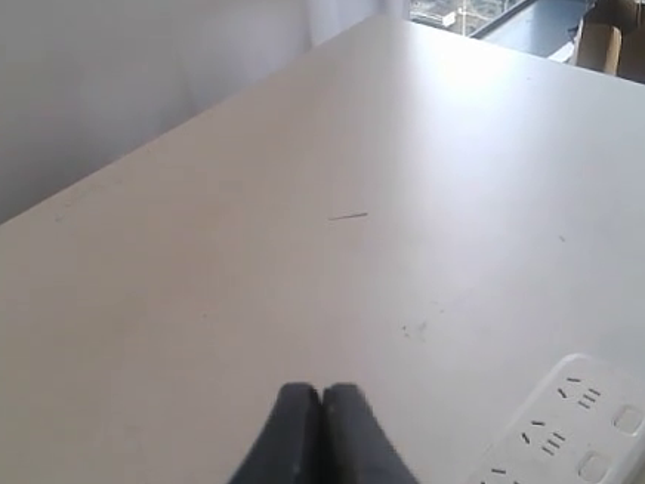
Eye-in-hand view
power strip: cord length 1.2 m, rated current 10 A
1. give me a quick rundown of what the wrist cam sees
A mostly bare, pale tabletop fills the view, with a white power strip at the lower right and dark gripper fingers at the bottom edge. A plain pale surface runs along the upper left, and a bit of a window and some brown items show at the top right.
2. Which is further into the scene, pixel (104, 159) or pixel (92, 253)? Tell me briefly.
Pixel (104, 159) is deeper.
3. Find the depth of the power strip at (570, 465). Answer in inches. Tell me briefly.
16.5 inches.
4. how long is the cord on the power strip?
The cord is 1.2 m long.
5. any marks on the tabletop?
Yes, there's a thin dark line near the middle plus a few small dark specks and scuffs.
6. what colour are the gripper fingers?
They're dark, close to black.
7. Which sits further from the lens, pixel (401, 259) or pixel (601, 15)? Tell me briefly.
My answer is pixel (601, 15).
